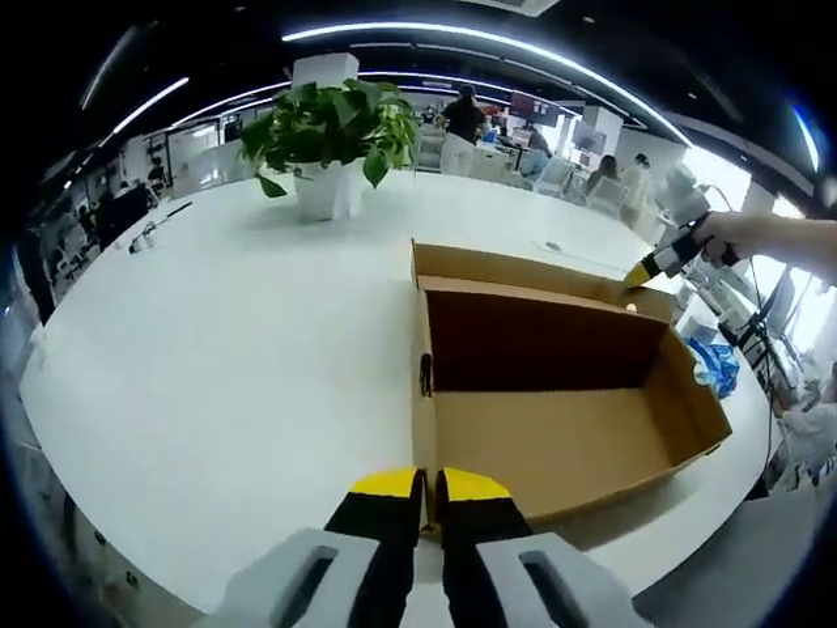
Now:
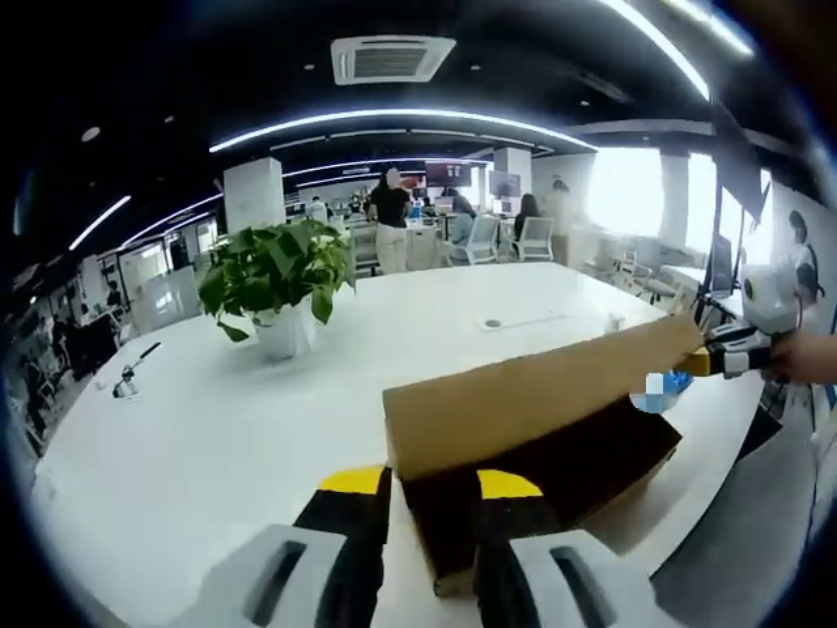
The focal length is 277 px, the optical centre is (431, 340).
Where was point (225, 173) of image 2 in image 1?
[296, 62]
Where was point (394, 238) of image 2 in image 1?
[461, 151]
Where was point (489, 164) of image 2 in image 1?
[577, 116]
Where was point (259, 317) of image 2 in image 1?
[302, 168]
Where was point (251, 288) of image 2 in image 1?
[302, 135]
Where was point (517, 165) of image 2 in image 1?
[605, 126]
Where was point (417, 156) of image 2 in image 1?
[505, 86]
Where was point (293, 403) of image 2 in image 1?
[314, 261]
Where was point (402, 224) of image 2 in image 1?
[473, 141]
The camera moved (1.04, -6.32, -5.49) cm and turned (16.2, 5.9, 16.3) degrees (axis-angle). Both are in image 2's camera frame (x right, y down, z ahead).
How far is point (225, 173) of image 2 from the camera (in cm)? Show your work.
Same point in image 1: (296, 62)
Lens distortion: too large to triangulate
Estimated depth ≈ 342.4 cm
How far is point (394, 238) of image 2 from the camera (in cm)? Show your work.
Same point in image 1: (461, 151)
Lens distortion: too large to triangulate
Estimated depth ≈ 271.5 cm
